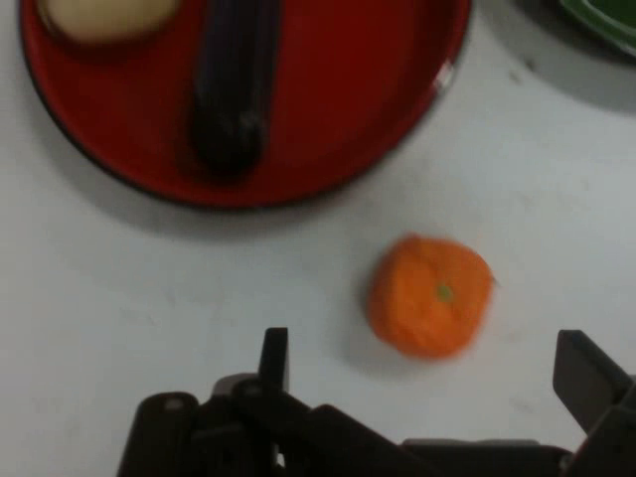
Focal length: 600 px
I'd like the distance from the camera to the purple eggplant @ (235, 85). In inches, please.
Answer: 12.1 inches.
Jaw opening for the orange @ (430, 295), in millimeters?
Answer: Approximately 55 millimeters.
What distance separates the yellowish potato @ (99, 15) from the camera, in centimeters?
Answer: 31.6 centimeters or so.
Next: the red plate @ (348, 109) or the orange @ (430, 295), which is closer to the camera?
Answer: The orange is nearer.
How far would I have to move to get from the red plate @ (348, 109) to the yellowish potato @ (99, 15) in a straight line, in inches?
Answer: Around 5.5 inches.
